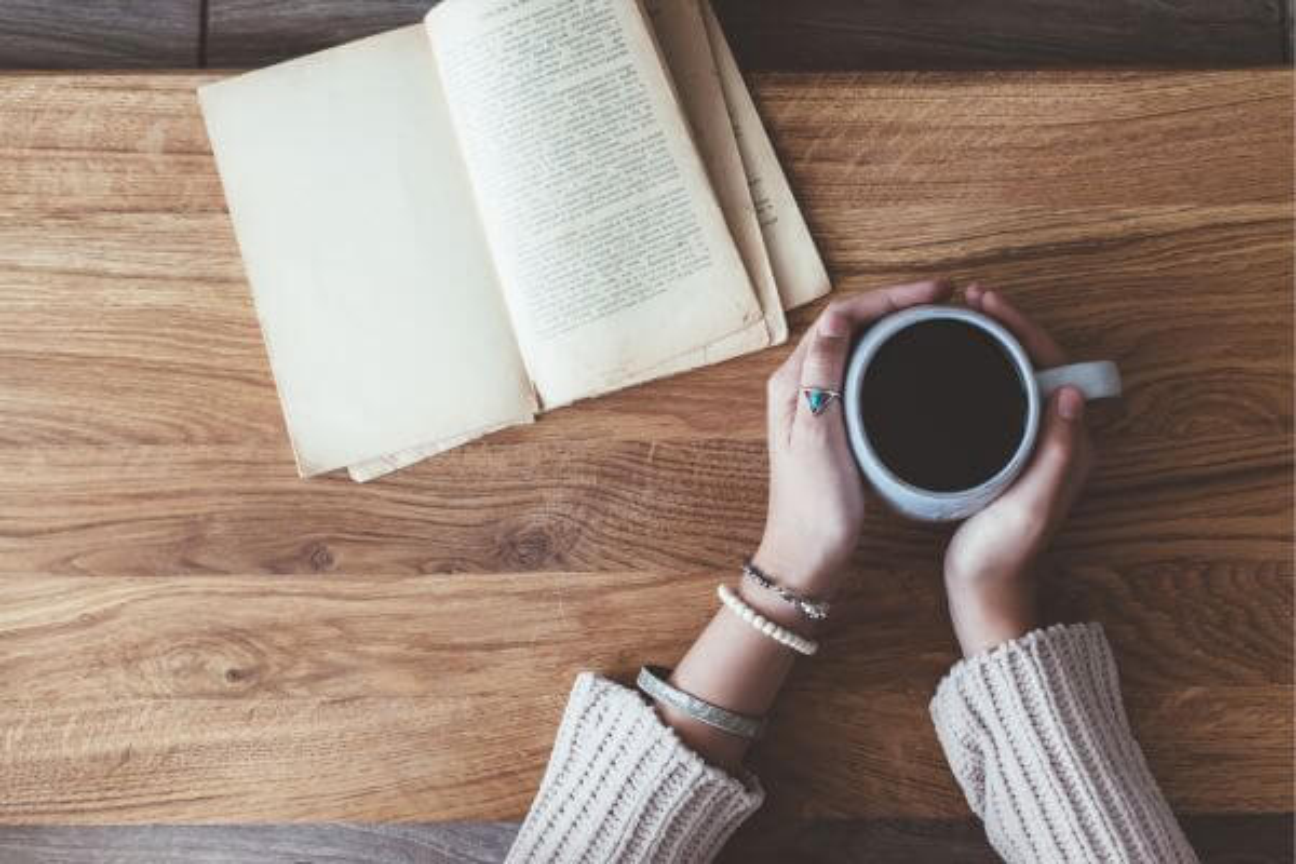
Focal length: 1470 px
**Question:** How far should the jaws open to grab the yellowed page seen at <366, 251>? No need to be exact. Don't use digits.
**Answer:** Twelve centimetres

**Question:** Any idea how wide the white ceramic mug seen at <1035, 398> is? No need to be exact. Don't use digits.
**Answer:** Nine centimetres

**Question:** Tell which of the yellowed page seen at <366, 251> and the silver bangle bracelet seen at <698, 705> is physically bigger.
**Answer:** The yellowed page

